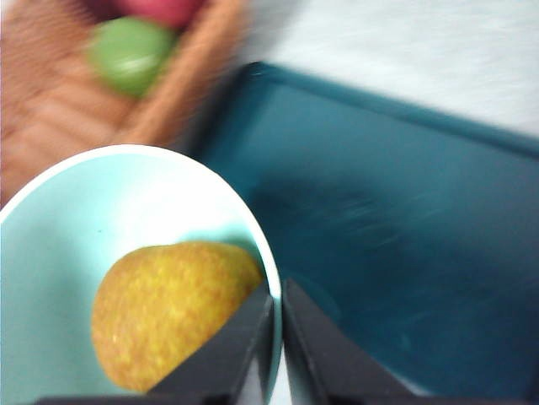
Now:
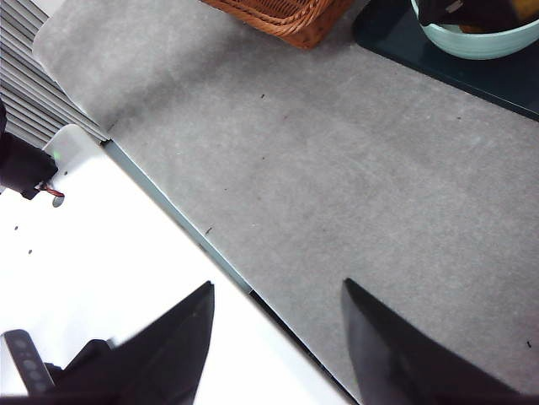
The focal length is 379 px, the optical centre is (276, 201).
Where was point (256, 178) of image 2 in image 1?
out of view
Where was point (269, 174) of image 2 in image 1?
out of view
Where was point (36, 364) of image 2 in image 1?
out of view
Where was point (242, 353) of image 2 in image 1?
out of view
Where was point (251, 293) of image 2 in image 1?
out of view
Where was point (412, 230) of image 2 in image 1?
out of view
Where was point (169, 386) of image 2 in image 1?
on the gripper
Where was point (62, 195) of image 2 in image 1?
out of view
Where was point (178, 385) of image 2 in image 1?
on the gripper
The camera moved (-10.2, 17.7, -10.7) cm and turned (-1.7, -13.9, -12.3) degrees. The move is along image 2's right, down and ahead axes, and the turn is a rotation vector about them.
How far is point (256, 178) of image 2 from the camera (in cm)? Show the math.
Match in image 1: out of view, so can't triangulate
Estimated depth ~ 37.8 cm
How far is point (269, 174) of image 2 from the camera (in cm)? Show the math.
Match in image 1: out of view, so can't triangulate
Estimated depth ~ 37.4 cm
